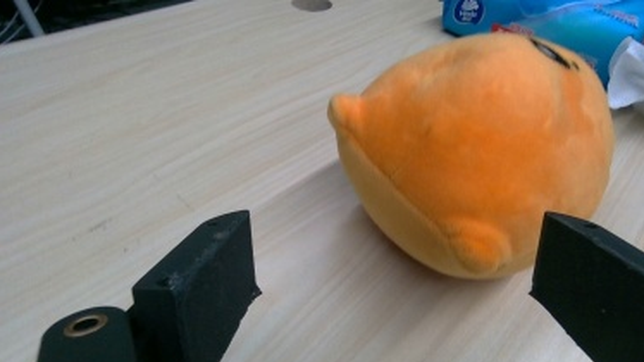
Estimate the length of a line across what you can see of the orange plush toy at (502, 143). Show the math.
Real span ≈ 12.8 cm
Edge pixels: (366, 212), (605, 93)
Span in the image = √((605 − 366)² + (212 − 93)²) = 267 px
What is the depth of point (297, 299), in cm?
19.4
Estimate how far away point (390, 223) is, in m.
0.178
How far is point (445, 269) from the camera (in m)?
0.168
